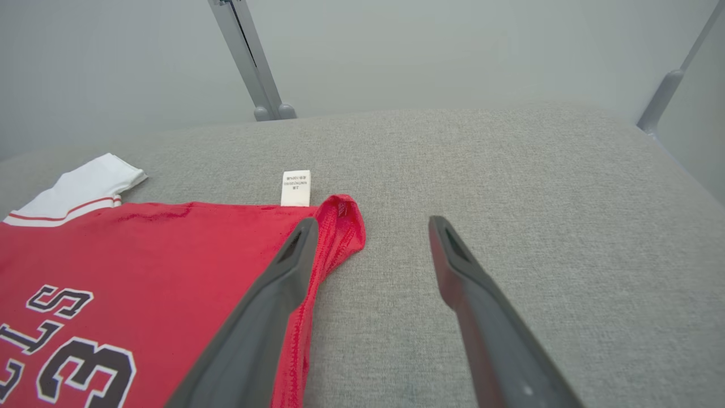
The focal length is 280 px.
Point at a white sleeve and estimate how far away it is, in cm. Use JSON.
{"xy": [86, 188], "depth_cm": 31.4}
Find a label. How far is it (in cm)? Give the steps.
Position in the image: (295, 179)
Endpoints: (282, 188), (310, 188)
Size in the image = 310 − 282 = 28 px
Actual size ≈ 2.6 cm
Depth = focal length × actual size / size in the image = 280 × 2.6 / 28 = 26.0 cm
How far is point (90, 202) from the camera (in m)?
0.289
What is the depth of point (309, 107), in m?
0.728
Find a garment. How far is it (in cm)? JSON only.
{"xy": [129, 275], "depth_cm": 22.7}
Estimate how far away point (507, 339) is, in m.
0.063
